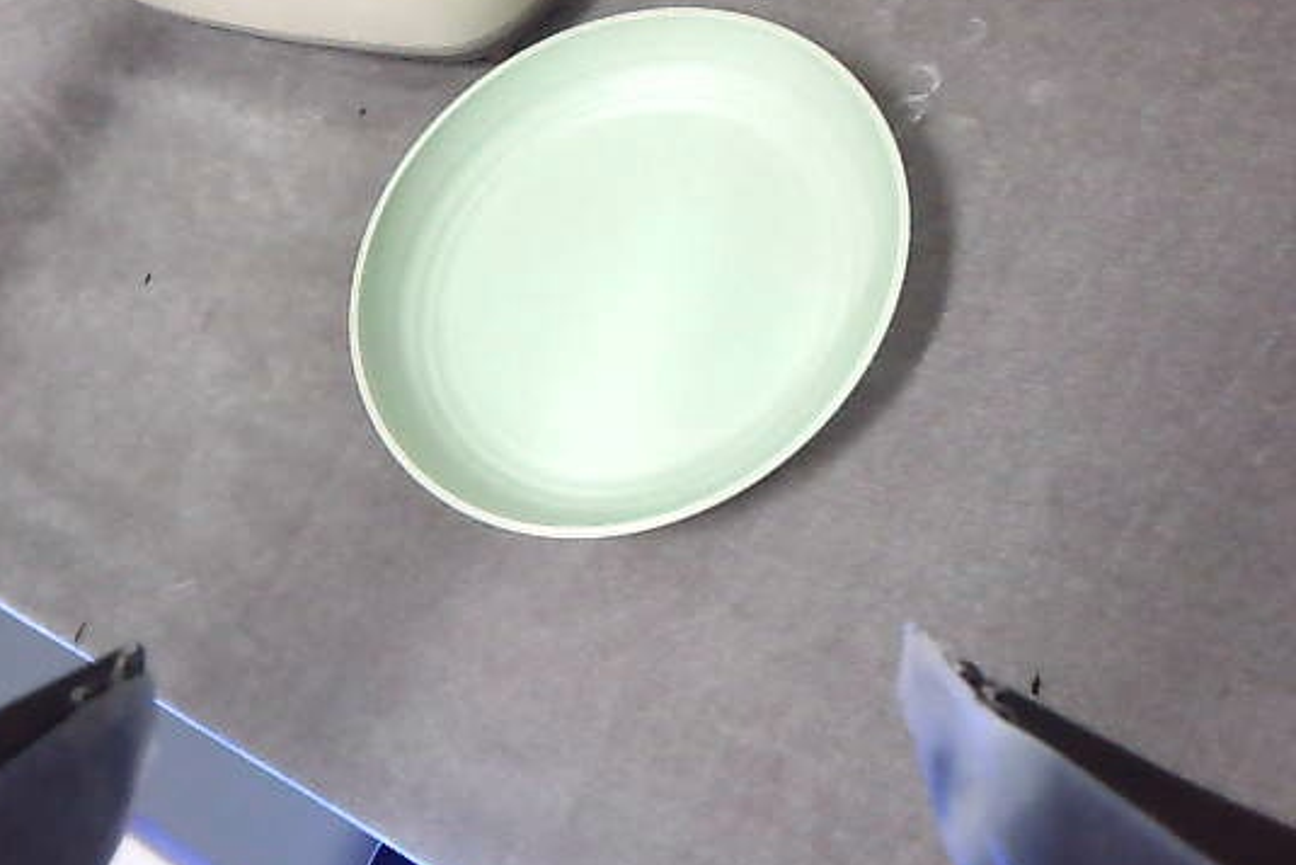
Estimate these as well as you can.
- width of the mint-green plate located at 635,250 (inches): 7.8
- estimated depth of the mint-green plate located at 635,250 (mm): 388
